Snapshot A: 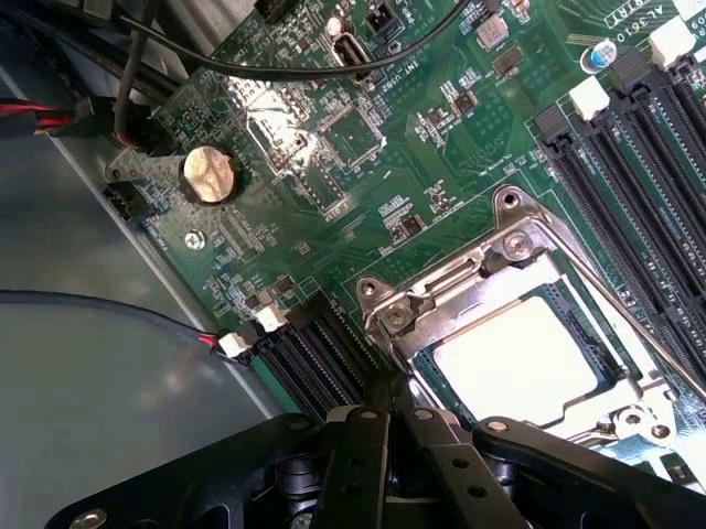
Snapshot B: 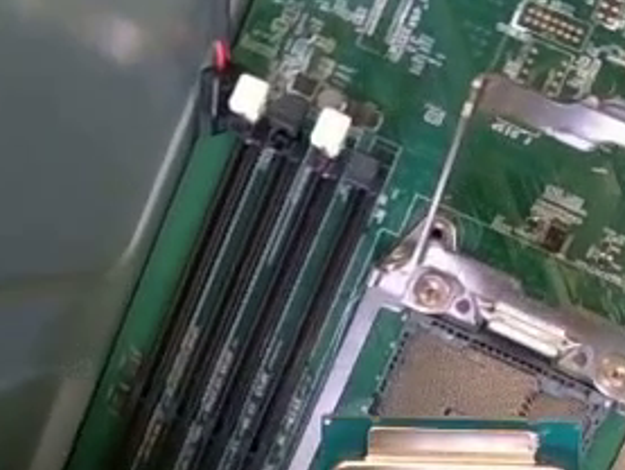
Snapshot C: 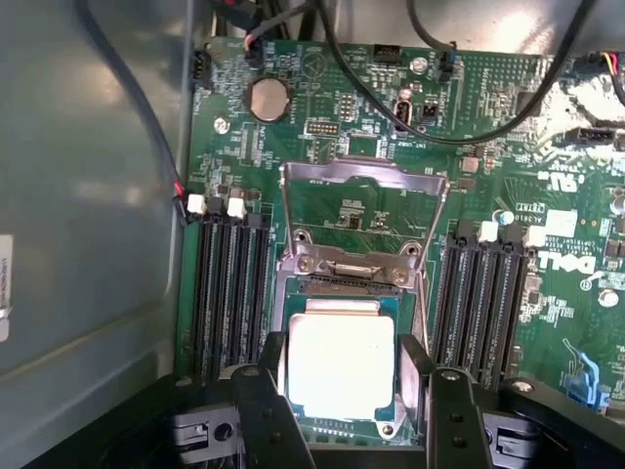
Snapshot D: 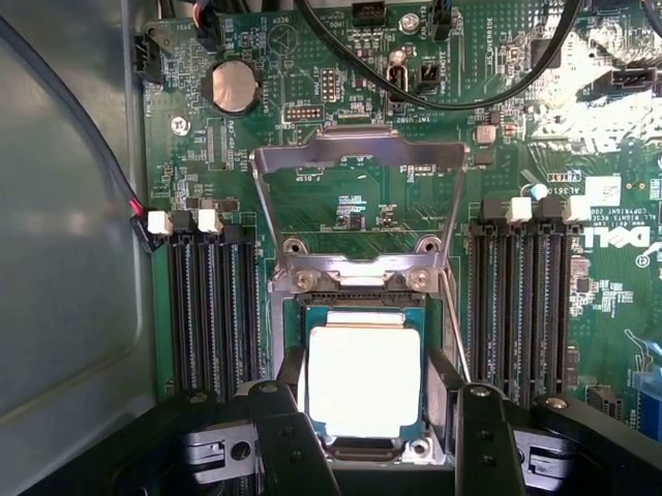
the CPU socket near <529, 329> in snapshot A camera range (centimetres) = 14.0
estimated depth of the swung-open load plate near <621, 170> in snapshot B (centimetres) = 20.4
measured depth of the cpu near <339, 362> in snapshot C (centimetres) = 14.1
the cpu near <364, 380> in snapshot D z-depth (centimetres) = 14.4
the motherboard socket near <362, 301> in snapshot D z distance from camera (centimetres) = 16.5
